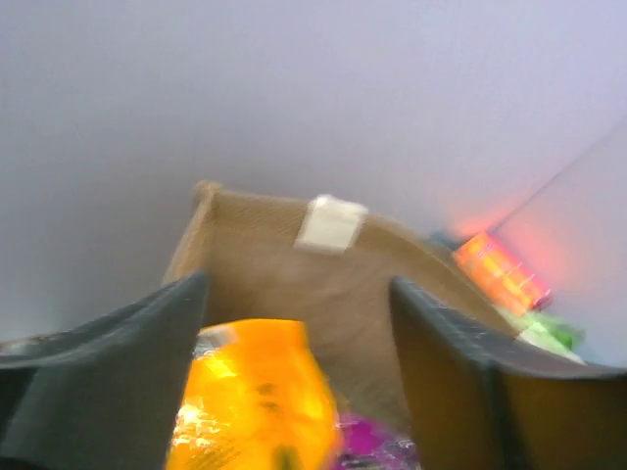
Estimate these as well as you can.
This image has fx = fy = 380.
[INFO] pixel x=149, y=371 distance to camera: 10.0 cm.
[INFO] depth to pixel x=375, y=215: 46.8 cm.
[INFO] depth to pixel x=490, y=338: 8.7 cm.
